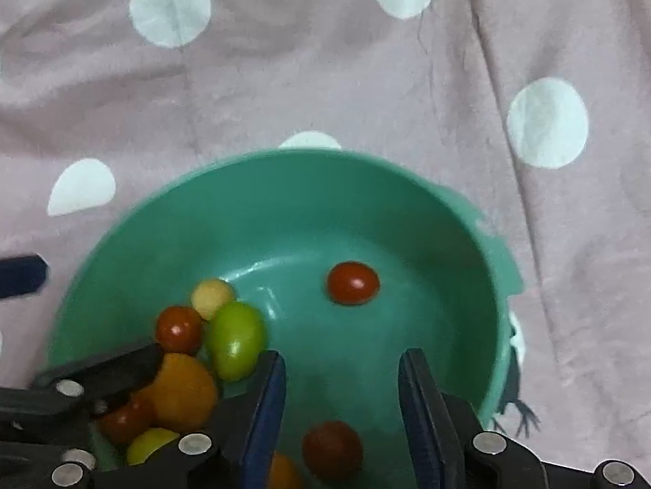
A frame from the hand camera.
Question: Which has fewer pixel columns between it and the image's left edge: the cherry tomato at (134, 417) or the dark red tomato at (354, 283)?
Answer: the cherry tomato

Question: If x increases rightward in the image, is the image x of the cherry tomato at (134, 417) minus the image x of the dark red tomato at (354, 283) negative or positive?
Answer: negative

Question: Suppose a depth sensor read the cherry tomato at (134, 417) as exactly as far away as the dark red tomato at (354, 283), and the reading for the dark red tomato at (354, 283) was accurate. Was the reading for the cherry tomato at (134, 417) too low or too high?
Answer: too high

Question: Rotating the picture 90 degrees counterclockwise, which would sit farther left, the cherry tomato at (134, 417) or the dark red tomato at (354, 283)?
Answer: the dark red tomato

